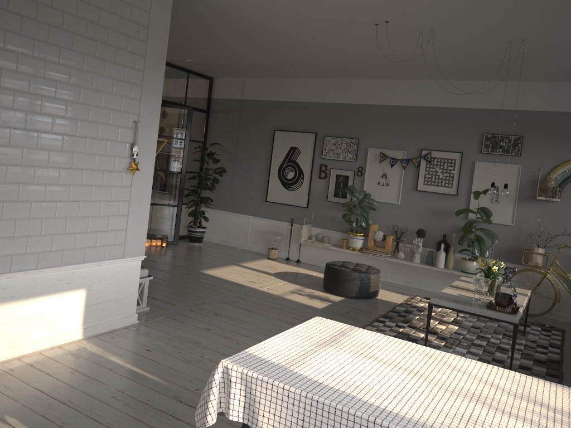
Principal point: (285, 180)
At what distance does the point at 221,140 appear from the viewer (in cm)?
900

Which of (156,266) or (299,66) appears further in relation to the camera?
(299,66)

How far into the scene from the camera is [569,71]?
5.71 m

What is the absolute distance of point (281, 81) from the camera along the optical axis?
8.40 metres

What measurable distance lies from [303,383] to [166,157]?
6.78 m

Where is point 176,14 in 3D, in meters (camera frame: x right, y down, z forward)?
(-1.16, -1.78, 5.27)

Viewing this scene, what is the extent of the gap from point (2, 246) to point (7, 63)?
1171 millimetres

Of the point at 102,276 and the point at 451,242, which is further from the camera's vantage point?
the point at 451,242

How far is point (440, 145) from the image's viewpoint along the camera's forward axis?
7.03m

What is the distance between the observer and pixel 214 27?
18.5ft

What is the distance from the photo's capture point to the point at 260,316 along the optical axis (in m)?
4.91

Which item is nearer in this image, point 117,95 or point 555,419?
point 555,419

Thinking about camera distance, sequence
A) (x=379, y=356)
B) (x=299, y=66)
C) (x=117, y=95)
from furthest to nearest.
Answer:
(x=299, y=66)
(x=117, y=95)
(x=379, y=356)

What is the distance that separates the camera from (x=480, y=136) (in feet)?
22.2

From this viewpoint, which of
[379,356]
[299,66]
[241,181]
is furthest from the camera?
[241,181]

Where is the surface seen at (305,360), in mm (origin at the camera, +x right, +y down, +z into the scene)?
(78, 691, 1886)

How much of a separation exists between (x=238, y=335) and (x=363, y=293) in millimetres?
2189

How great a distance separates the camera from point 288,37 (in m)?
5.69

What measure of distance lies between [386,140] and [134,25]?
448 centimetres

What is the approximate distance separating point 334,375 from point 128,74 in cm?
301

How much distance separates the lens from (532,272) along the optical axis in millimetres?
6384

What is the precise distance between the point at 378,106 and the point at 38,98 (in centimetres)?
524

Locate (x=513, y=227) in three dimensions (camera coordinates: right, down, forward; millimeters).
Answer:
(3010, 626, 6518)
